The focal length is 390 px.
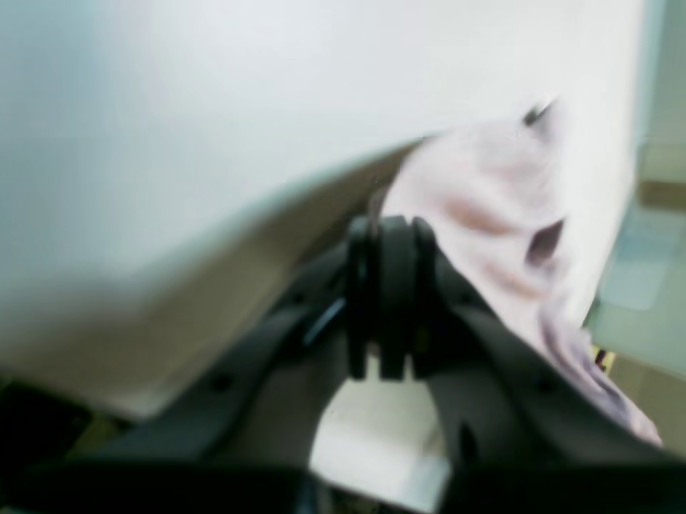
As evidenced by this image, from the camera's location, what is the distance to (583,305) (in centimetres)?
68.5

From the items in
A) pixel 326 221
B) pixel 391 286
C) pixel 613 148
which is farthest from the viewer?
pixel 613 148

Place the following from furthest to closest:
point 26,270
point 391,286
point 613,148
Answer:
point 613,148 > point 26,270 > point 391,286

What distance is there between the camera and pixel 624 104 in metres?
0.530

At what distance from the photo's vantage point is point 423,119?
0.237 m

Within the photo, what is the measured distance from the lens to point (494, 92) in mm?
283

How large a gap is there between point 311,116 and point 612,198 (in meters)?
0.652

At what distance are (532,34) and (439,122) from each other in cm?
13.7

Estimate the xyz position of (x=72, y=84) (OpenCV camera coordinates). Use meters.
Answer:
(-0.082, -0.053, 0.128)

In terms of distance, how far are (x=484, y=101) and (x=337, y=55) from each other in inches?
5.59

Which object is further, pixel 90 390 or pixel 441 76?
pixel 441 76

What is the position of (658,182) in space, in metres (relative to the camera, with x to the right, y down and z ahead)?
(0.655, -0.156, 0.738)

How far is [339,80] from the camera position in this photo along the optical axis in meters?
0.190

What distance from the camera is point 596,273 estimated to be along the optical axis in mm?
694

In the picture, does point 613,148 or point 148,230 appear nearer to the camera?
point 148,230

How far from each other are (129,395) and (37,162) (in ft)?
0.295

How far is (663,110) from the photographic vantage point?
0.618 metres

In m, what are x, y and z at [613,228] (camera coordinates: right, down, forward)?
(0.515, -0.056, 0.687)

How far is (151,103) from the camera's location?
0.143 m

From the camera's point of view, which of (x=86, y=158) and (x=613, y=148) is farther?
(x=613, y=148)

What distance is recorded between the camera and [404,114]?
0.740 ft

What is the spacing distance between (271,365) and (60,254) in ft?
0.346

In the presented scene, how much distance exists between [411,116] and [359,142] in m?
0.044
